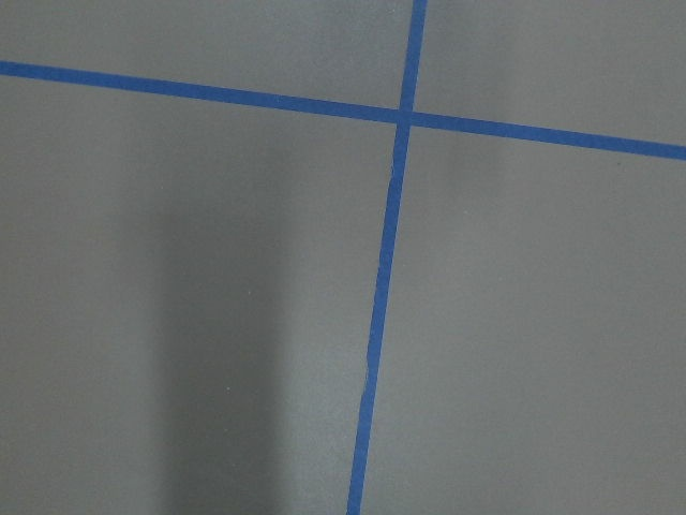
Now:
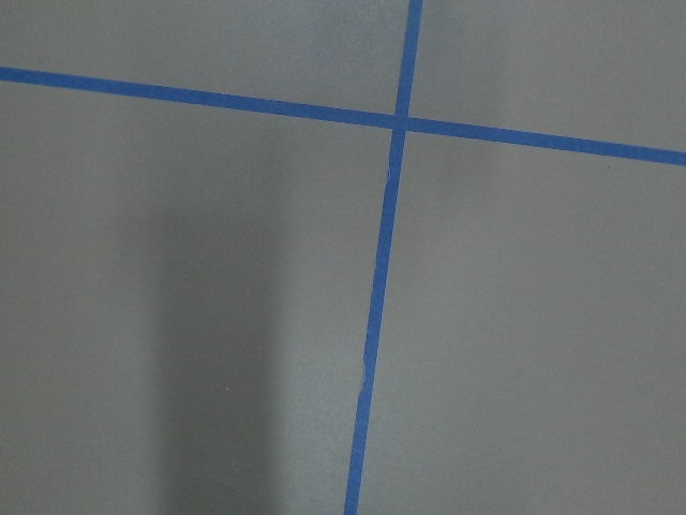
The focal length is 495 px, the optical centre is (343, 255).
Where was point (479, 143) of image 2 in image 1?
[486, 138]
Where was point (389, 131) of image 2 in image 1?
[393, 126]
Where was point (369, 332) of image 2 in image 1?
[372, 331]
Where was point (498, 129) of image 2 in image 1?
[506, 124]
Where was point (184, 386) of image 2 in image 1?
[185, 386]
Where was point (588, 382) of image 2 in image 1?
[596, 383]
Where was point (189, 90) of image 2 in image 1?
[188, 84]
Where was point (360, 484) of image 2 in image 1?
[363, 485]
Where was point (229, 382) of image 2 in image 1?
[230, 382]
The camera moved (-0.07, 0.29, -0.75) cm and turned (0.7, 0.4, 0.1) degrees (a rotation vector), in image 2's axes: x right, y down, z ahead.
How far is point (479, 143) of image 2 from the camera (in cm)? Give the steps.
Same point in image 1: (486, 138)
Lens distortion: small
Without the rotation = (486, 138) rotated by (-0.7, -0.4, -0.1) degrees = (482, 144)
Shift in x = 482 - 479 = 3 px, too small to triangulate
Depth ≈ 37.5 cm
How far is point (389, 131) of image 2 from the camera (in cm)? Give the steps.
Same point in image 1: (393, 126)
Lens distortion: small
Without the rotation = (393, 126) rotated by (-0.7, -0.4, -0.1) degrees = (389, 132)
Shift in y = 132 - 131 = 1 px, too small to triangulate
Depth ≈ 37.3 cm
